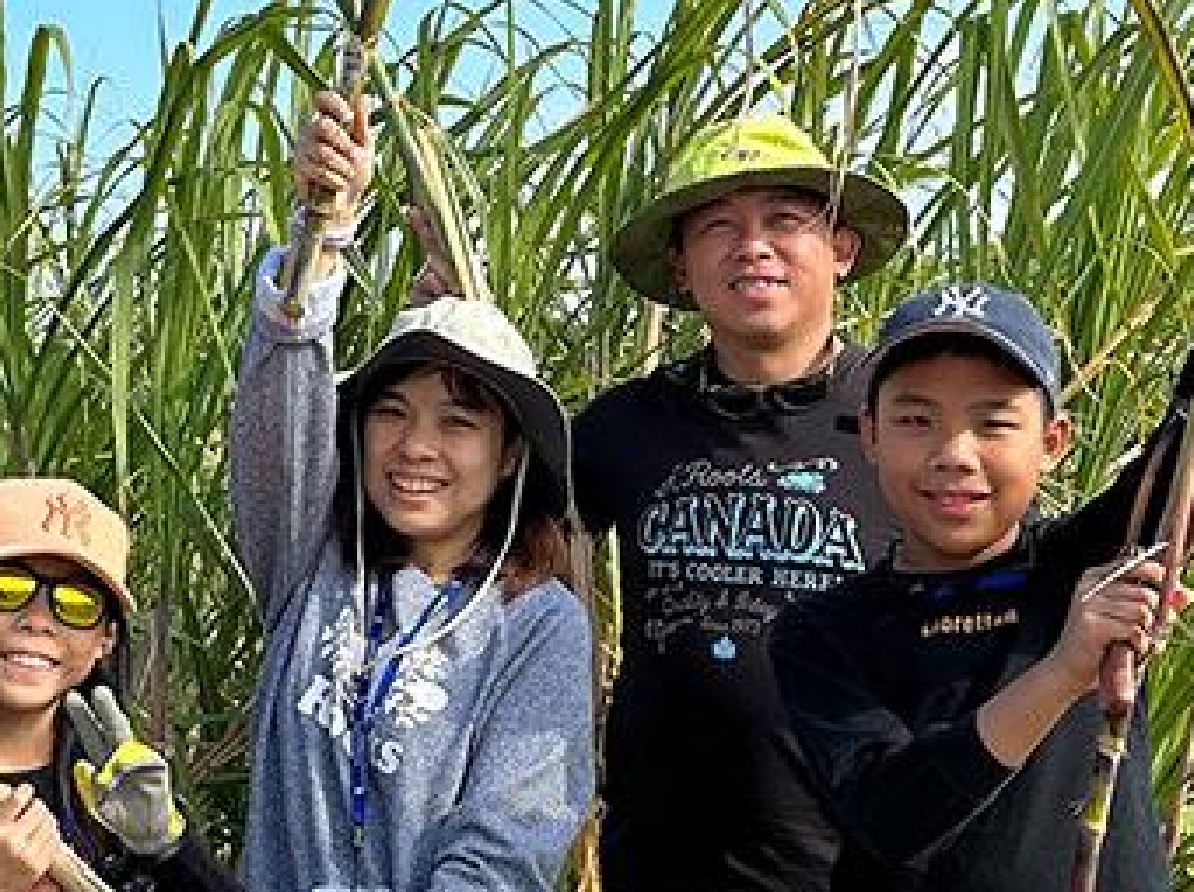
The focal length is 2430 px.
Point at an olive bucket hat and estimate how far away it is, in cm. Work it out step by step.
Location: (737, 173)
Edge pixels: (614, 236), (894, 194)
Apparent size = √((894 − 614)² + (236 − 194)²) = 283 px
True size ≈ 32.4 cm
Depth = focal length × true size ÷ apparent size = 2430 × 32.4 ÷ 283 = 278.2 cm
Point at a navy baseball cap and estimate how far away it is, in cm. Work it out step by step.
Location: (971, 327)
Edge pixels: (880, 323), (1059, 344)
Apparent size = √((1059 − 880)² + (344 − 323)²) = 180 px
True size ≈ 17.0 cm
Depth = focal length × true size ÷ apparent size = 2430 × 17.0 ÷ 180 = 229.5 cm
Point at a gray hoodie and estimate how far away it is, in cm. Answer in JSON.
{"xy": [425, 739], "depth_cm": 256.3}
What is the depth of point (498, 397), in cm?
260.4
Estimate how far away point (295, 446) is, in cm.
271.8
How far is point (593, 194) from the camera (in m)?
3.147
